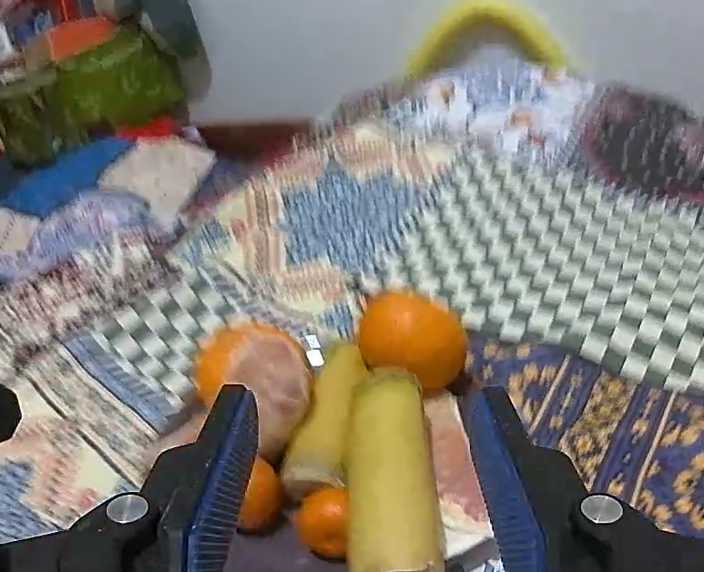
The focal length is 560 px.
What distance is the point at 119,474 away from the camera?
29.9cm

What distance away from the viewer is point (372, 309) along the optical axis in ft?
1.011

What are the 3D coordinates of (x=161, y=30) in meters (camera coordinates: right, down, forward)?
(-0.570, -0.755, 1.489)

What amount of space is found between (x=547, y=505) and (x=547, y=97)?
21.68 inches

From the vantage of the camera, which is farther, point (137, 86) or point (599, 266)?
point (137, 86)

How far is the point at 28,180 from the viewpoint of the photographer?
38.37 inches

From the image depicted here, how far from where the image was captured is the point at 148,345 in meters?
0.387

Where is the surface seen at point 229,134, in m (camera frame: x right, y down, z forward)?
(-0.228, -0.282, 1.010)

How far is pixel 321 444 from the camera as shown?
0.264 metres

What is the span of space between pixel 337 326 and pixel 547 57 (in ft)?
3.772

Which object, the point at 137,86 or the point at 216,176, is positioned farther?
the point at 137,86

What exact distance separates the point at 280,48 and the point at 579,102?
47.10 inches

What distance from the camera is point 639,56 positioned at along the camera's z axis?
1.156m

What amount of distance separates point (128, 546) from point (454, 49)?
1445 millimetres

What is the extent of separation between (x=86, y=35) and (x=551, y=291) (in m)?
1.517

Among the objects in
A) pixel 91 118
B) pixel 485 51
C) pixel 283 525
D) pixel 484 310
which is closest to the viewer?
pixel 283 525

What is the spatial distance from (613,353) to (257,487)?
224 mm

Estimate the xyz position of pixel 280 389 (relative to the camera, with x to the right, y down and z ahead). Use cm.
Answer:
(-3.5, 5.1, 27.3)

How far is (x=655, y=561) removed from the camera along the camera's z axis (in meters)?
0.063

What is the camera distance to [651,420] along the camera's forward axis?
26.3 cm

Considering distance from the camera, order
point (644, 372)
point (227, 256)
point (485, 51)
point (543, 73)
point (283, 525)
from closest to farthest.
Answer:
point (283, 525) < point (644, 372) < point (227, 256) < point (543, 73) < point (485, 51)

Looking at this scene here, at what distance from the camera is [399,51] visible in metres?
1.407

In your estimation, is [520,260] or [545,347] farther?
[520,260]
